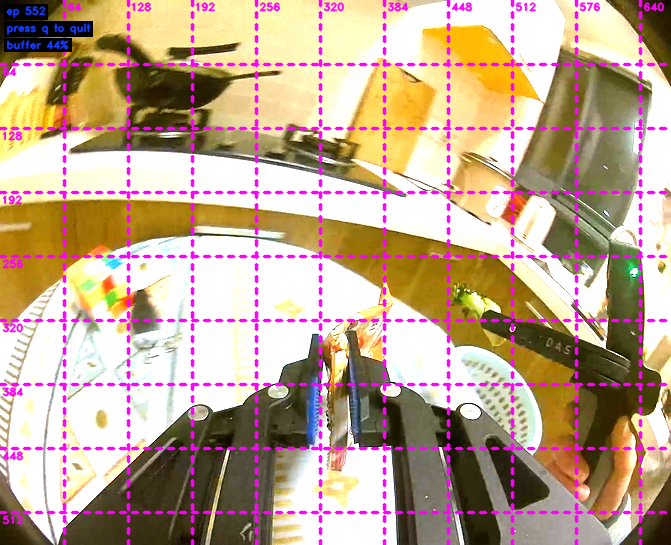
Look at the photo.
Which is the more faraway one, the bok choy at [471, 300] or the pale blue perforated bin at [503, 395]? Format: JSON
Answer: {"estimate": "pale blue perforated bin"}
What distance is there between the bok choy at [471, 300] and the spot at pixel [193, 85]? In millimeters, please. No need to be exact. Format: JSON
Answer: {"estimate_mm": 595}
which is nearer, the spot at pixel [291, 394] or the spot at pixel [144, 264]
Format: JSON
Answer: {"estimate": "spot at pixel [291, 394]"}
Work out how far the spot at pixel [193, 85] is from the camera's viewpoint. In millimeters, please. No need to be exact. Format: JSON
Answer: {"estimate_mm": 348}
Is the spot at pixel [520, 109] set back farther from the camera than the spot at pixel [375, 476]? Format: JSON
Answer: {"estimate": true}
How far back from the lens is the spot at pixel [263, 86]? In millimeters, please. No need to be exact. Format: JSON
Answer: {"estimate_mm": 664}
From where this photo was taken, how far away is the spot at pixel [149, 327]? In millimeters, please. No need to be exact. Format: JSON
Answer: {"estimate_mm": 193}
